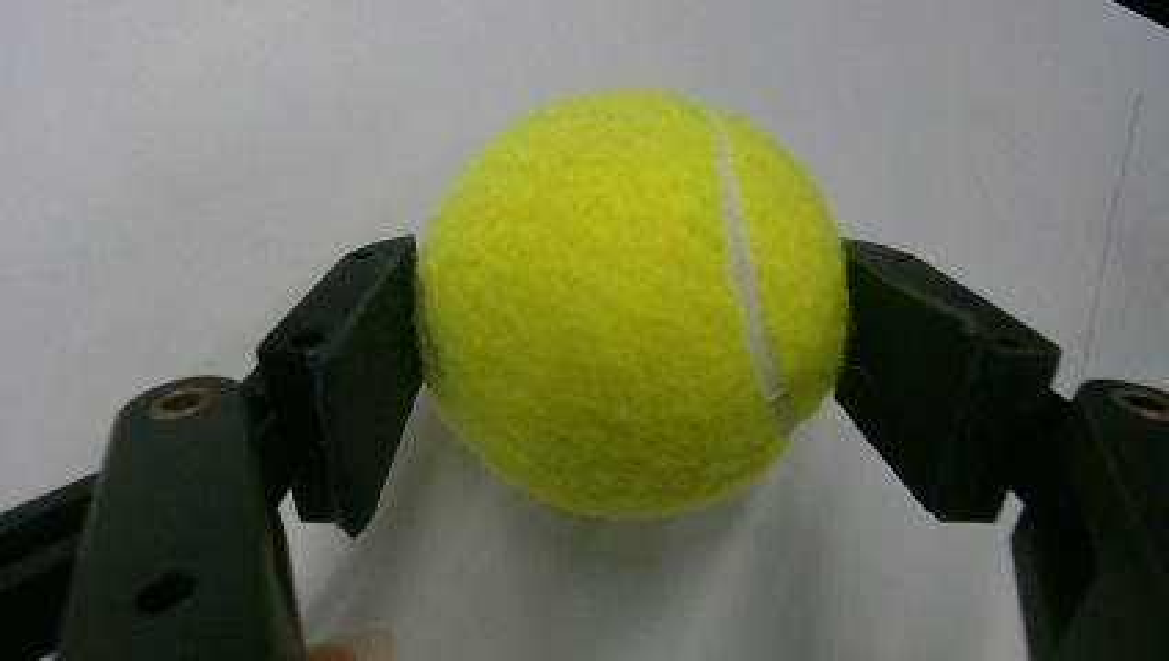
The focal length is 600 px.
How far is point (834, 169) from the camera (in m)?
0.17
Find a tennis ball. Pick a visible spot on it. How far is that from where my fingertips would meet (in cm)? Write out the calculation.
Where the fingertips would meet: pixel (610, 304), depth: about 10.8 cm
Tennis ball: pixel (629, 315), depth: about 7.4 cm
Forward = object depth - fingertip depth = 7.4 - 10.8 = -3.4 cm
Right of the fingertips: about 0.1 cm
Down from the fingertips: about 0.3 cm
Distance = sqrt(forward^2 + right^2 + down^2) = sqrt((-3.4)^2 + 0.1^2 + 0.3^2) = 3.4 cm
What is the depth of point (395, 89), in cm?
15.4
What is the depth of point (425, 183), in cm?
14.2
